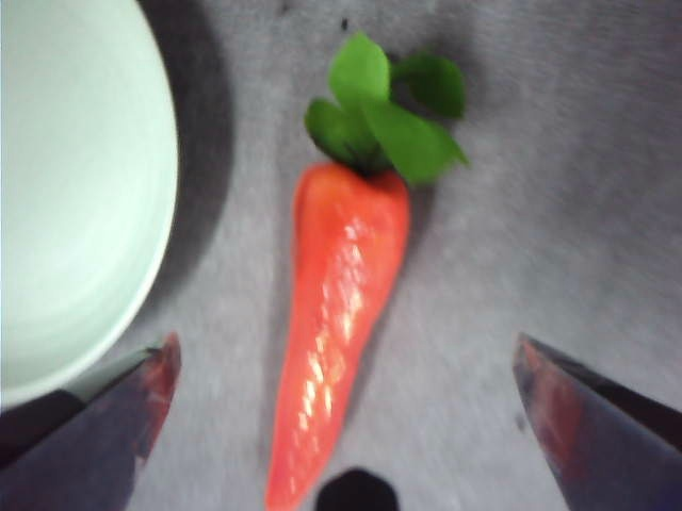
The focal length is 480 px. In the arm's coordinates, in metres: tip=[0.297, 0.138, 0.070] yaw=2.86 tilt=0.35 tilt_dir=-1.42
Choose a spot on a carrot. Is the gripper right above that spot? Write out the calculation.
Carrot: at (341, 286)
Going straight down, the gripper lands at: (363, 323)
Offset right in the image ≈ -0.007 m
Offset up in the image ≈ 0.014 m
Image right, in the arm's axes = (cos(yaw), sin(yaw)) = (cos(2.86), sin(2.86)) = (-0.961, 0.278)
Image up, in the arm's axes = (-sin(yaw), cos(yaw)) = (-0.278, -0.961)
Move = offset right × image right + offset up × image up = -0.007 × (-0.961, 0.278) + 0.014 × (-0.278, -0.961) = (0.003, -0.015) m
Goal = tip + move = (0.297, 0.138) + (0.003, -0.015) = (0.300, 0.123) m
Distance to move = √(0.003² + (-0.015)²) = 0.015 m
Lined up (within 0.02 m)? 0.015 < 0.02, so yes
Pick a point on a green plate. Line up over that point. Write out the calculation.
Green plate: at (75, 192)
Going straight down, the gripper lands at: (363, 323)
Offset right in the image ≈ -0.129 m
Offset up in the image ≈ 0.047 m
Image right, in the arm's axes = (cos(yaw), sin(yaw)) = (cos(2.86), sin(2.86)) = (-0.961, 0.278)
Image up, in the arm's axes = (-sin(yaw), cos(yaw)) = (-0.278, -0.961)
Move = offset right × image right + offset up × image up = -0.129 × (-0.961, 0.278) + 0.047 × (-0.278, -0.961) = (0.111, -0.081) m
Goal = tip + move = (0.297, 0.138) + (0.111, -0.081) = (0.408, 0.057) m
Distance to move = √(0.111² + (-0.081)²) = 0.137 m
Lined up to begin with (within 0.02 m)? 0.137 ≥ 0.02, so no
